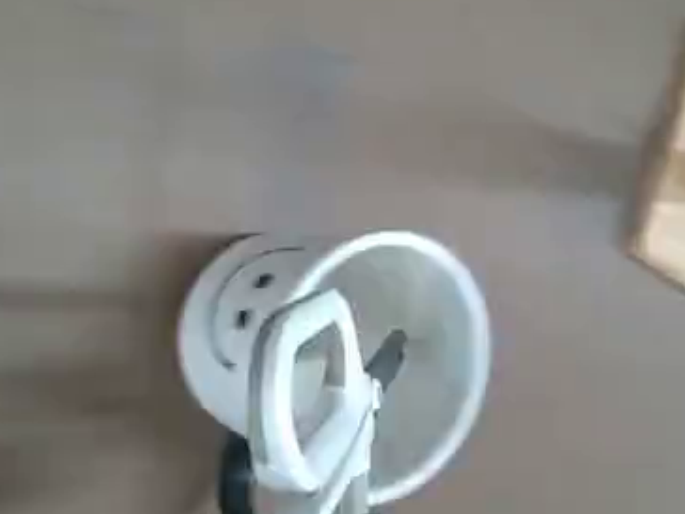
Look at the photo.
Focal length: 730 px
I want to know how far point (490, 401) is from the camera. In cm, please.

40.2 centimeters.

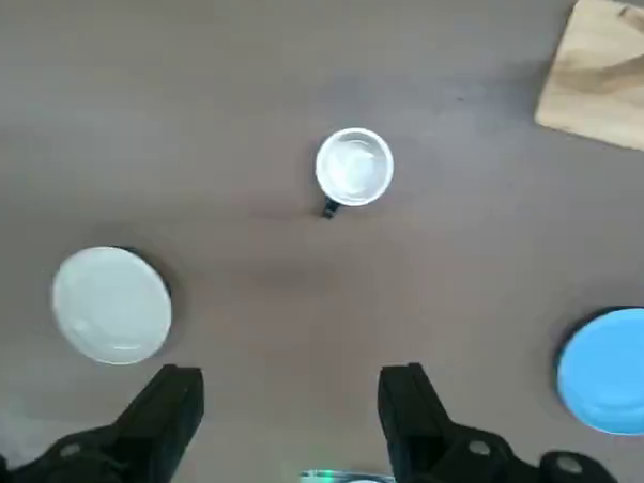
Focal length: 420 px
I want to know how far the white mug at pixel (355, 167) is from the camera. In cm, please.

57.0 centimeters.

